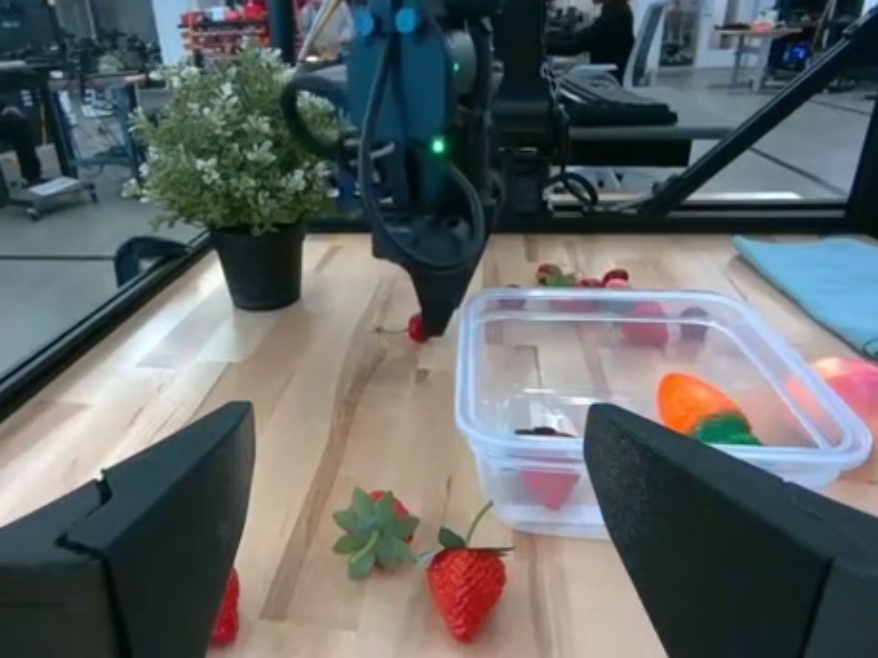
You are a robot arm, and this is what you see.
Which way, left or right, would I slide the gripper in a photo edit to move it away from the potted plant at pixel [231, 178]? Format: JSON
Answer: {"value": "right"}
Which of the strawberry at pixel [375, 523] or the potted plant at pixel [231, 178] could a straight wire from the camera reach using the shorter length? Format: JSON
Answer: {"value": "the strawberry"}
If the potted plant at pixel [231, 178] were moved slightly leftward in the frame, would it get farther from the small red fruit at pixel [648, 334] in the image? Format: JSON
Answer: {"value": "yes"}
With col = int(2 * x / width), which index would the small red fruit at pixel [648, 334] get, column 1 or column 0? Format: JSON
Answer: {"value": "column 1"}
Towing the strawberry at pixel [375, 523] and the potted plant at pixel [231, 178] away from the lens together, is the strawberry at pixel [375, 523] the trailing one? Format: JSON
Answer: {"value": "yes"}
